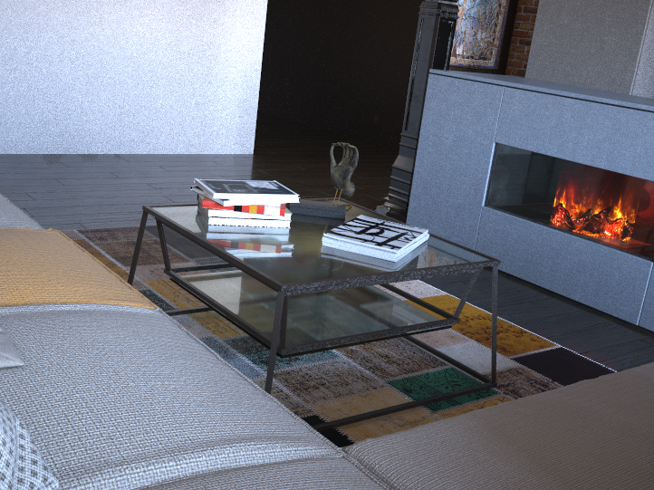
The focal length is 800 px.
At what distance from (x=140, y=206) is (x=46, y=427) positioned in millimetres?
3053

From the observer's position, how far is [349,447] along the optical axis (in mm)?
1277

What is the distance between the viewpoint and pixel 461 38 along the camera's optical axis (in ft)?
22.6

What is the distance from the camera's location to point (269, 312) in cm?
228

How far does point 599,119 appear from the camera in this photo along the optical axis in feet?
10.6

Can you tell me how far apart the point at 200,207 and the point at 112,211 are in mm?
1598

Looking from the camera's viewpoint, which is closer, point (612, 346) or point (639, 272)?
point (612, 346)

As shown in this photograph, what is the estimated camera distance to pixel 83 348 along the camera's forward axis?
1366mm

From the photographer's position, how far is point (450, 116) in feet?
12.7

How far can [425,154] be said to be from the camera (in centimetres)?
402

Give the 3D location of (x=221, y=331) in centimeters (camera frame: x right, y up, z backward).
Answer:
(-34, -28, -259)

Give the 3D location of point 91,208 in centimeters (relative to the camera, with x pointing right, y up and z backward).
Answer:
(-115, 18, -392)

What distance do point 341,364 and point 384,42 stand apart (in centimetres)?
505

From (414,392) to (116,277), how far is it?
93 centimetres

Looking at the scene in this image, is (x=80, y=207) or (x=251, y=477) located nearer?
(x=251, y=477)

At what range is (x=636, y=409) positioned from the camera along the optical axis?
4.83ft

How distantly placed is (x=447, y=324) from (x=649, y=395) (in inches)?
32.2

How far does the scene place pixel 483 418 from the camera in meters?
1.40

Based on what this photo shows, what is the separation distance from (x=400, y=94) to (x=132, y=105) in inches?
98.2

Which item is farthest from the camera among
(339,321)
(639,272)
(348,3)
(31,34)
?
(348,3)

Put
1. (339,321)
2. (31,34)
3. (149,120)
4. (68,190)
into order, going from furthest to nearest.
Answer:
(149,120), (31,34), (68,190), (339,321)

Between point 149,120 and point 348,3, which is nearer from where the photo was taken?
point 149,120

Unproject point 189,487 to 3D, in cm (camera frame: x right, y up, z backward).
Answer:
(-18, -32, -104)
